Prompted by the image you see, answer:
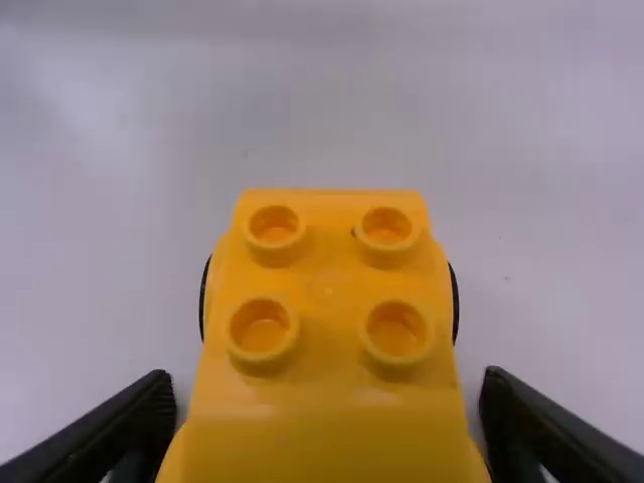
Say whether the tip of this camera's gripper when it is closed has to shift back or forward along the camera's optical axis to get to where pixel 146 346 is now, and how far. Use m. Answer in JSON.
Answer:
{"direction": "forward", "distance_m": 0.017}

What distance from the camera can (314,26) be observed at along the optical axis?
0.798 feet

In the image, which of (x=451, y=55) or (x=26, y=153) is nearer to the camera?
(x=26, y=153)

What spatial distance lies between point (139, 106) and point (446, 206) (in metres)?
0.150

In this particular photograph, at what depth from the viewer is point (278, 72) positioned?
20.8cm

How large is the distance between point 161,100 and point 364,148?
4.09 inches

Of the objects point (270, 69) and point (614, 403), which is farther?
point (270, 69)

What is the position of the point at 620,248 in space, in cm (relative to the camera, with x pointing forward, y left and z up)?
(13.6, -10.3, -0.1)

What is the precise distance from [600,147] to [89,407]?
0.212 m

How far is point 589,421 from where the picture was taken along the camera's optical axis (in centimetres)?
10.0

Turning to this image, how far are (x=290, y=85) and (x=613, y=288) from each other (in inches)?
6.45

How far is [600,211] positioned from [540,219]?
2.4cm

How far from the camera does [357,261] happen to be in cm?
7.4

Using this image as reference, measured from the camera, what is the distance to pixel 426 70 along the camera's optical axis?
211 millimetres

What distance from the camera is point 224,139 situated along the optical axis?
0.172m

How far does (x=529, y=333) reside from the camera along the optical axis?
11.6 centimetres

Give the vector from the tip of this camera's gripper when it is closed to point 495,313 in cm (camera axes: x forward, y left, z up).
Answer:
(2.5, -5.2, 1.4)

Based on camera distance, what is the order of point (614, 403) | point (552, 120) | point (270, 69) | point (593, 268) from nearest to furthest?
point (614, 403), point (593, 268), point (552, 120), point (270, 69)

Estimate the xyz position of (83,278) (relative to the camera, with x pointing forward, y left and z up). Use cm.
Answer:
(12.7, 7.8, -1.0)

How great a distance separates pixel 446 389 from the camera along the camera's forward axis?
6.2cm

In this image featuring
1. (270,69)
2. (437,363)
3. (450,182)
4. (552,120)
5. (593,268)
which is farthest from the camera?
(270,69)

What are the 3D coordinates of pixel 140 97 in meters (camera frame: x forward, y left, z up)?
(0.193, 0.090, 0.073)

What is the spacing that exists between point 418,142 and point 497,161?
34 millimetres

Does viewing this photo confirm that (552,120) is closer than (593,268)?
No

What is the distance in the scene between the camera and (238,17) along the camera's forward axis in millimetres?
251

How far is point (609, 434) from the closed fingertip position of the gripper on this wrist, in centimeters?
7.3

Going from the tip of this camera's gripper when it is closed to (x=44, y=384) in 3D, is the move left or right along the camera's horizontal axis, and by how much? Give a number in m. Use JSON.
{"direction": "left", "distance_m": 0.076}
